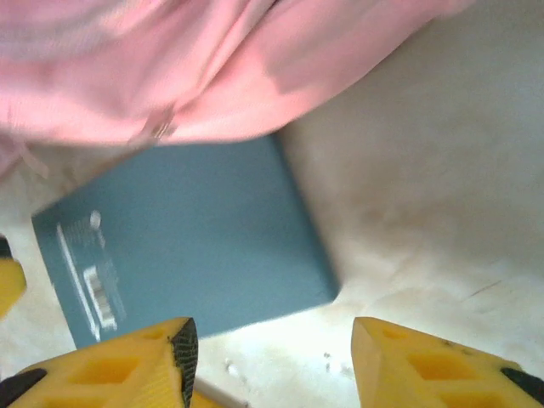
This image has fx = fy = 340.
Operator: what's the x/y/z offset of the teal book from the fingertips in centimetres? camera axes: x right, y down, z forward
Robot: -3.4, -2.1, 5.4
